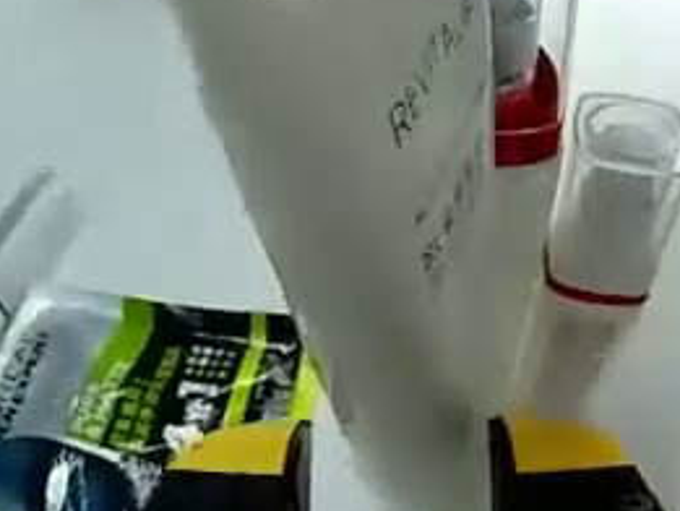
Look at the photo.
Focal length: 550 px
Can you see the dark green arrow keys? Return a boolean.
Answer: False
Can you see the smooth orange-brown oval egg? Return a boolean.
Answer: False
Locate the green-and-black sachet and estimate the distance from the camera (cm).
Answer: x=134, y=392, 21.2cm
